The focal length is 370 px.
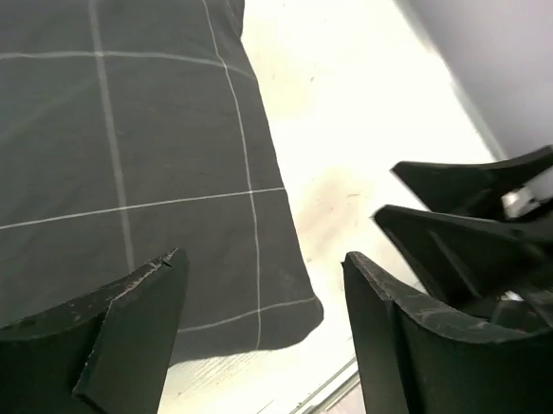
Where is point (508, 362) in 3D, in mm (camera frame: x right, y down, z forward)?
(29, 20, 46)

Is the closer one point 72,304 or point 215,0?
point 72,304

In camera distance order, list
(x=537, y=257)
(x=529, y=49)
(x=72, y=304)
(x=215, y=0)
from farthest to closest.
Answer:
(x=529, y=49), (x=215, y=0), (x=537, y=257), (x=72, y=304)

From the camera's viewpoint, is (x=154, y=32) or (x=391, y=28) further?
(x=391, y=28)

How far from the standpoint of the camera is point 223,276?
0.264m

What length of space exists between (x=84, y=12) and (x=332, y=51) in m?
0.344

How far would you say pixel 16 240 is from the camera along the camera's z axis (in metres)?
0.213

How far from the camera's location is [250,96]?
0.286m

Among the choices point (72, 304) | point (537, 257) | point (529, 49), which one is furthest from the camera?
point (529, 49)

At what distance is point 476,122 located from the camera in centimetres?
58.6

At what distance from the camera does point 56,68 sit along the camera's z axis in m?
0.236

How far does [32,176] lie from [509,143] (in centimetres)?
63.8

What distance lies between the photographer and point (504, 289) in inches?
8.37

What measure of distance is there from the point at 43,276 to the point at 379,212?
0.686ft

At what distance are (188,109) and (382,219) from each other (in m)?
0.152

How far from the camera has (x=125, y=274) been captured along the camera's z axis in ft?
0.769

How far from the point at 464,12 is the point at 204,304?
55.0cm

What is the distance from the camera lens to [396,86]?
0.535 meters

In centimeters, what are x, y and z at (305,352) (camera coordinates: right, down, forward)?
(3.5, 17.0, 42.9)

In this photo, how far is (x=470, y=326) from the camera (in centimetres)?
7.3

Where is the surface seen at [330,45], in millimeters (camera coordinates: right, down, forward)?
(75, -223, 514)

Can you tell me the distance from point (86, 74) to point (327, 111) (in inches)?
12.59

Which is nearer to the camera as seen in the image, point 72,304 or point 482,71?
point 72,304
